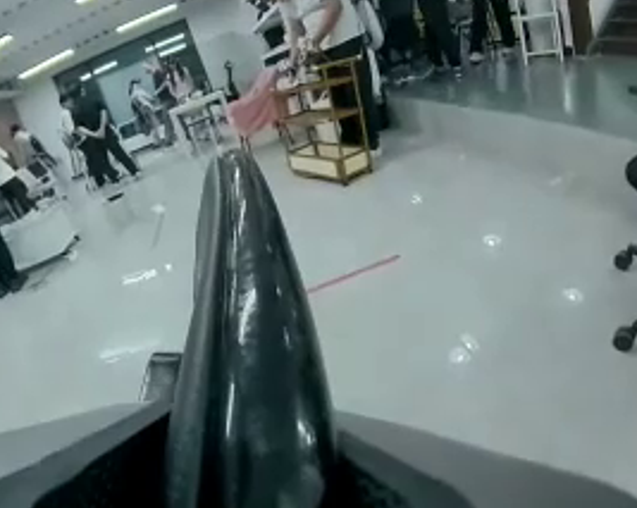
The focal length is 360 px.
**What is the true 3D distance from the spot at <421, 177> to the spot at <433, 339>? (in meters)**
1.33

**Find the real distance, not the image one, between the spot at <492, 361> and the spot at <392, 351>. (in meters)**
0.31

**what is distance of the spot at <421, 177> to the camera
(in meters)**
2.27

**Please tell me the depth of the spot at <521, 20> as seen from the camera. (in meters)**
2.95

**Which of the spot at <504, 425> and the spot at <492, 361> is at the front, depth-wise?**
spot at <504, 425>

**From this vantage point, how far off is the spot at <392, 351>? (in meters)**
1.20

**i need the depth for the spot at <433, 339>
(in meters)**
1.20

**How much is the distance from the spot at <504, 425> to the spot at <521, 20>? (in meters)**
3.62

